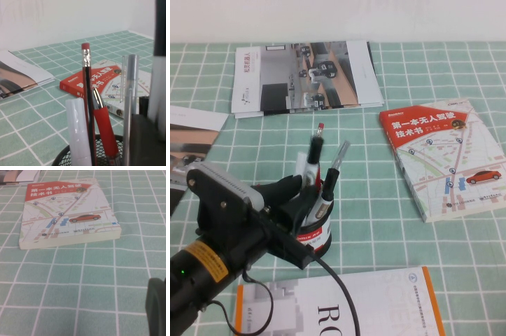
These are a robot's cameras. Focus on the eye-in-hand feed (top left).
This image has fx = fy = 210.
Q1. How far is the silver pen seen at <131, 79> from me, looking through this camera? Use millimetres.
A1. ~175 mm

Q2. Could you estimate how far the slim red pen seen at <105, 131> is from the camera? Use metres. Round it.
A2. ~0.16 m

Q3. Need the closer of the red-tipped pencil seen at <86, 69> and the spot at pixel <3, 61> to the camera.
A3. the red-tipped pencil seen at <86, 69>

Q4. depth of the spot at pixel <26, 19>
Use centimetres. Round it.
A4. ~62 cm

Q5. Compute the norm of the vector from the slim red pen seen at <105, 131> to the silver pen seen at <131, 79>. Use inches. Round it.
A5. ~2 in

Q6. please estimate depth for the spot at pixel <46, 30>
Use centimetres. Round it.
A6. ~67 cm

